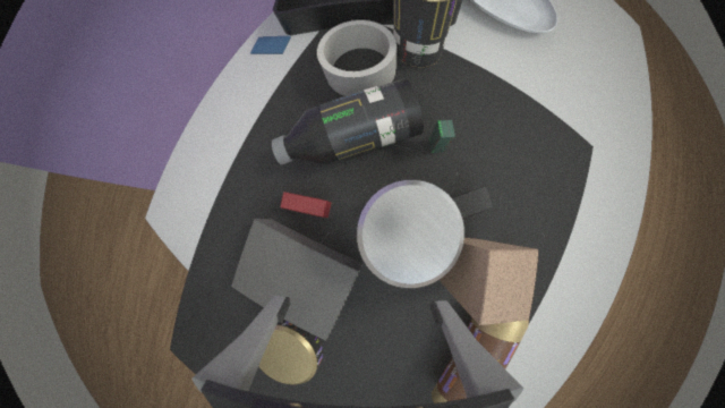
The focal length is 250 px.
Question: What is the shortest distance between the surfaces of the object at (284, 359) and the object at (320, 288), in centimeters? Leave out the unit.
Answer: 1.5

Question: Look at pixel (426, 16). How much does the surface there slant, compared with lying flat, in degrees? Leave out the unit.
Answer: 90

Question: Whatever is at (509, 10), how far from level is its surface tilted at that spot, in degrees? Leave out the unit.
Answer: 0

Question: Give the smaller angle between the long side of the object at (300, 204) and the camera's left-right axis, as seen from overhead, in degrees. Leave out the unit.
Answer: 12

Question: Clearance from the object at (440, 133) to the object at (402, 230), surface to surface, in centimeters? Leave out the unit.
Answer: 5.6

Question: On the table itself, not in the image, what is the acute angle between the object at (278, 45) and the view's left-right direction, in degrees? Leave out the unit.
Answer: 15

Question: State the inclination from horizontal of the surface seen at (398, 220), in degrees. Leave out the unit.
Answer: 0

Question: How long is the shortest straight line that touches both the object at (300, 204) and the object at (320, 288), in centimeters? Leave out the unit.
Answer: 2.0

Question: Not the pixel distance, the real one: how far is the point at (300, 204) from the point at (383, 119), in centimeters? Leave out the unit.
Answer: 12.2

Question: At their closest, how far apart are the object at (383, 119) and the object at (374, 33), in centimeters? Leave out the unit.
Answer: 1.2

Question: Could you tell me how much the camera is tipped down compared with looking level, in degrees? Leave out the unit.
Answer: 83

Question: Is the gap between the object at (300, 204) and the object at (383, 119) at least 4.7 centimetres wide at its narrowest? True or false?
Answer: False

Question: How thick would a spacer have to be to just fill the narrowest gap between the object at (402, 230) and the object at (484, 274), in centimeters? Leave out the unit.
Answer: 0.9

